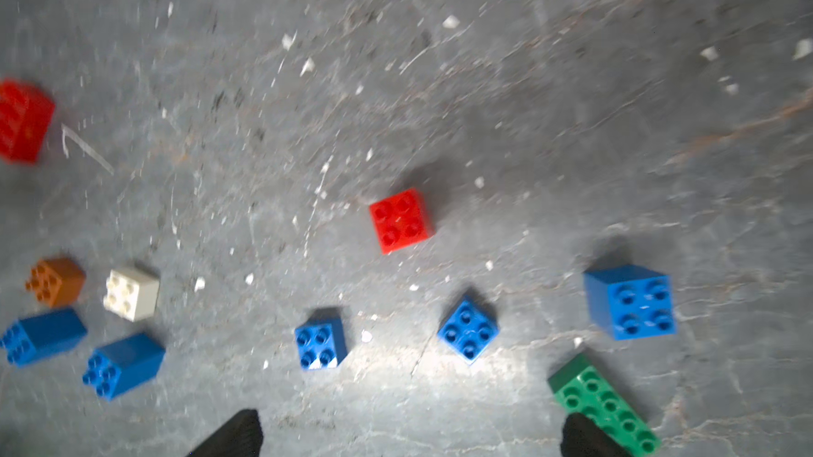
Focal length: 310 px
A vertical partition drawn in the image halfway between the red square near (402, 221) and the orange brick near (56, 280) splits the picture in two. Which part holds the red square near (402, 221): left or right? right
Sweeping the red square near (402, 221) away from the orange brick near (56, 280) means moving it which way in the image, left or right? right
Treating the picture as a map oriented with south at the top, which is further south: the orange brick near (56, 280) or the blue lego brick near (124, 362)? the orange brick
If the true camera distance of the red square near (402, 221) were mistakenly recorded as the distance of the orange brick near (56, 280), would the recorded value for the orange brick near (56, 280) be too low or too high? too low
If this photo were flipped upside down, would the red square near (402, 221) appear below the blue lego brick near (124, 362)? yes
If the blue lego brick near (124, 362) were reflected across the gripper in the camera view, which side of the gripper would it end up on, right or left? right
